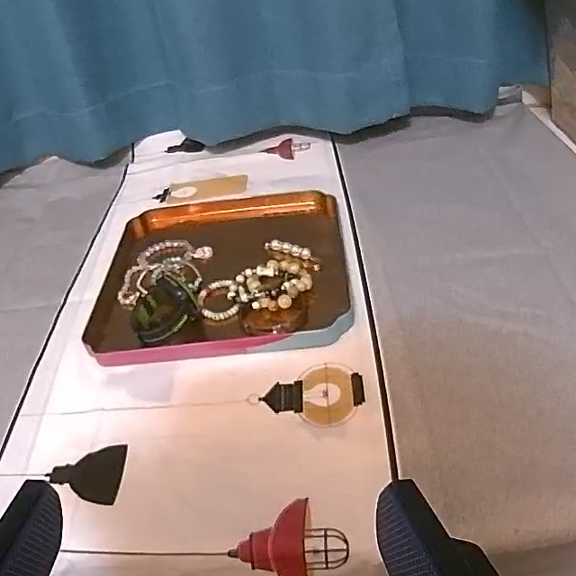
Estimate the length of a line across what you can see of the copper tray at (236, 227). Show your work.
Real span ≈ 25.5 cm
Edges: (101, 289), (346, 265)
Span in the image = sqrt((346 - 101)^2 + (289 - 265)^2) = 246 px
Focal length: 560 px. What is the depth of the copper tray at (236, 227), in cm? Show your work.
Distance = focal length * real span / span in the image = 560 * 25.5 / 246 = 58.0 cm
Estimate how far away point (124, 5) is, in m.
0.709
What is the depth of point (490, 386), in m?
0.390
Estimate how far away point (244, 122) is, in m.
0.766
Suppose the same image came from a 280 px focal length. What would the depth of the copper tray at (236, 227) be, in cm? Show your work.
Distance = focal length * real span / span in the image = 280 * 25.5 / 246 = 29.0 cm
